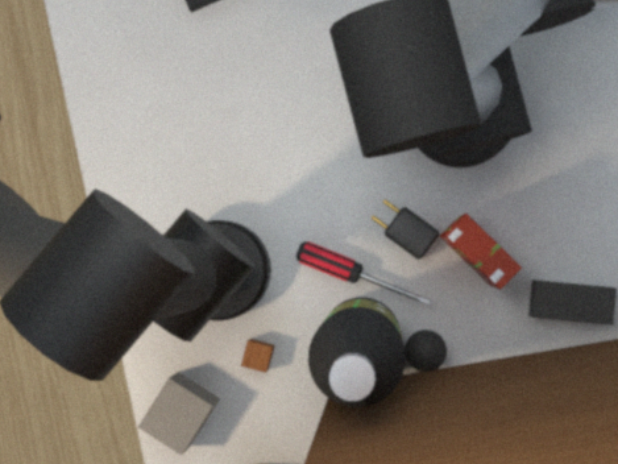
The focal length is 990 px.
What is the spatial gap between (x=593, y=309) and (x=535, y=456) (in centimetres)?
41.5

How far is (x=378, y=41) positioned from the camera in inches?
24.55

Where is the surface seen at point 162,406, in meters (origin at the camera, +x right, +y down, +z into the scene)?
(-0.135, 0.162, 0.925)

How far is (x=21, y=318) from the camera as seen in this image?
1.722 ft

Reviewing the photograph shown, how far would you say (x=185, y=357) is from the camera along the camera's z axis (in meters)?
0.97

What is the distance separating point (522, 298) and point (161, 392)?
0.35m

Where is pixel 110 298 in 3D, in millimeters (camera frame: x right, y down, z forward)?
(-104, 35, 523)

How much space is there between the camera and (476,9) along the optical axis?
27.05 inches

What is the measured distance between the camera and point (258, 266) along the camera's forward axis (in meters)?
0.93

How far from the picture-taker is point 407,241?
0.93m

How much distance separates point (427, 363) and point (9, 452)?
105.5 cm

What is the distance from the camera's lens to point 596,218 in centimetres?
94.2

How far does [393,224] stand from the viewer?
935mm

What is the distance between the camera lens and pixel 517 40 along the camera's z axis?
0.95m

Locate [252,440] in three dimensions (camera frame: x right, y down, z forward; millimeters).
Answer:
(-55, 202, 964)
